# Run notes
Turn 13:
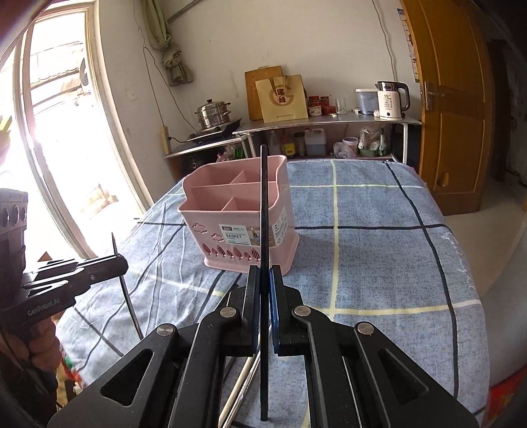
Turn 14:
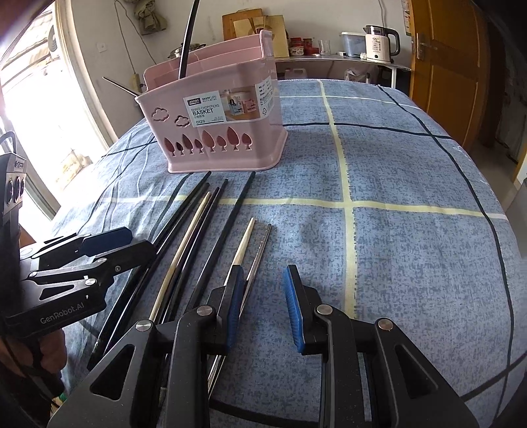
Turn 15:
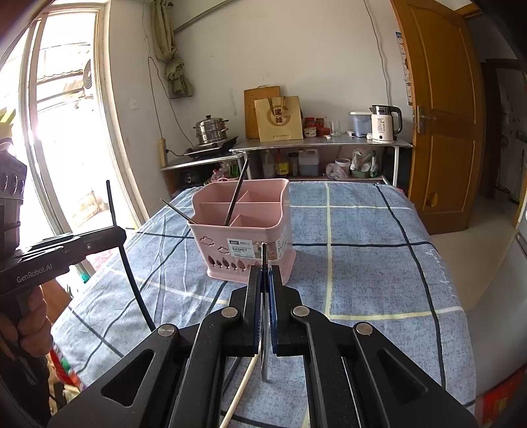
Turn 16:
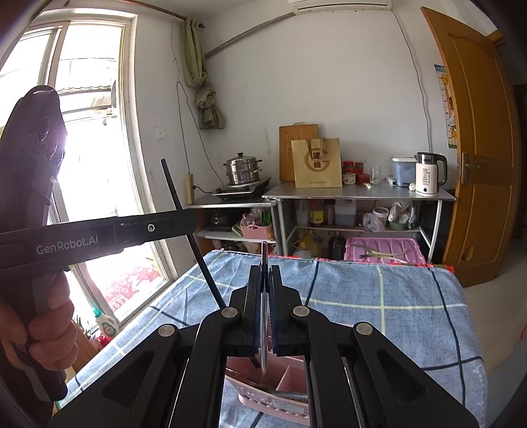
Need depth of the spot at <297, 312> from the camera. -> Estimated at 8cm.
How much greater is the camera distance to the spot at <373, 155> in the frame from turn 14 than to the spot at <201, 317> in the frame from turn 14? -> About 11cm further away.
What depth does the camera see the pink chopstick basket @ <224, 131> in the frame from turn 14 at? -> Maybe 18cm.
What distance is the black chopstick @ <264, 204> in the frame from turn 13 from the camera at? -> I'd say 13cm.
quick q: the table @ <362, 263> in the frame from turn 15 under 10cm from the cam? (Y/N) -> N
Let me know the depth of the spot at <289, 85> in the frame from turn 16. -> 130cm, roughly.
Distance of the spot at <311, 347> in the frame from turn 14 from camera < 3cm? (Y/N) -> N
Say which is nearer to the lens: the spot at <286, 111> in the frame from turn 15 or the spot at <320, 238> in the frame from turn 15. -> Closer: the spot at <320, 238> in the frame from turn 15
